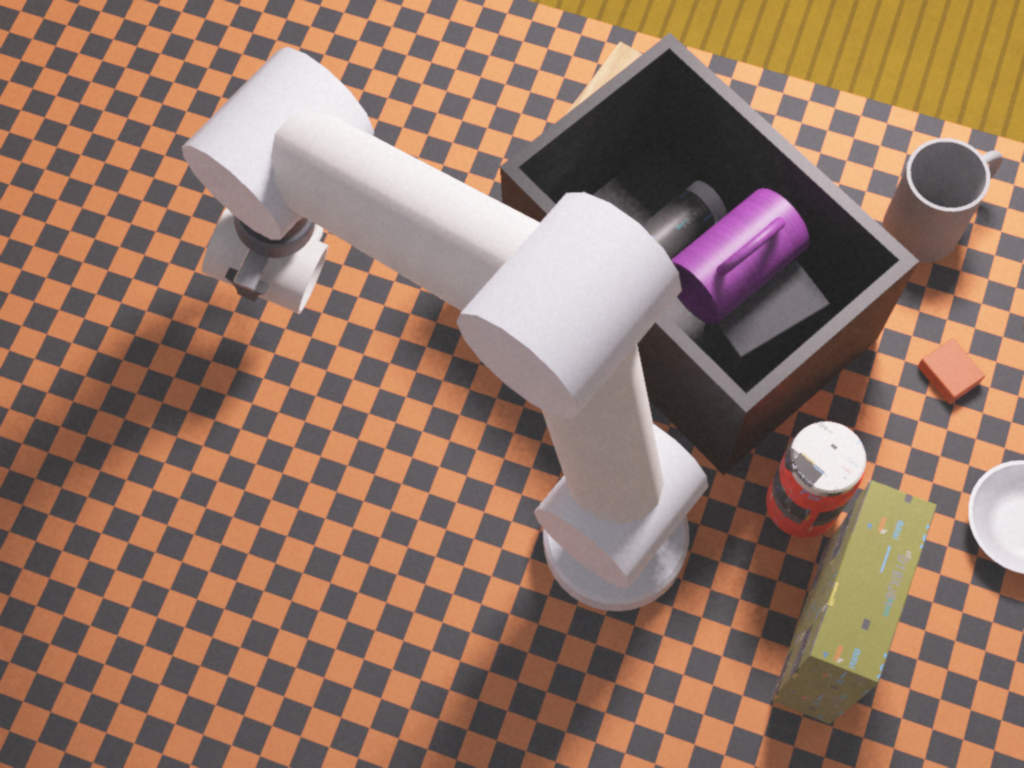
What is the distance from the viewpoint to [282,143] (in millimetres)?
1069

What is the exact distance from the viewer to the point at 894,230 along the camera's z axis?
4.639 feet

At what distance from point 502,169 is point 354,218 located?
11.56 inches

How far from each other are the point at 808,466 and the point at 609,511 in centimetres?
18.4

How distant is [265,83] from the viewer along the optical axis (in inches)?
43.01

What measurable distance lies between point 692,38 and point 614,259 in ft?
5.730

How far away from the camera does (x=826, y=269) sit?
1368mm

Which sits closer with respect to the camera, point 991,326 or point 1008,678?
point 1008,678

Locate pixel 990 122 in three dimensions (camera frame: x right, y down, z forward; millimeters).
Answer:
(790, -432, 2485)

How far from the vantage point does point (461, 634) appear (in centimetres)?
131.7

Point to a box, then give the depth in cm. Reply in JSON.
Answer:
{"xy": [766, 326], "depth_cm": 130.7}

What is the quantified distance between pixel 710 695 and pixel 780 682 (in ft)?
0.216

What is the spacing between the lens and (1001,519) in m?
1.338

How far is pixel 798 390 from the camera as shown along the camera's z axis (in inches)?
51.36

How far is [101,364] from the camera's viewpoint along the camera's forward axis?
1417mm

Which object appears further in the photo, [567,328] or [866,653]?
[866,653]

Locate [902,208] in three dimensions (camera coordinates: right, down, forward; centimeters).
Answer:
(35.7, -16.1, 137.7)
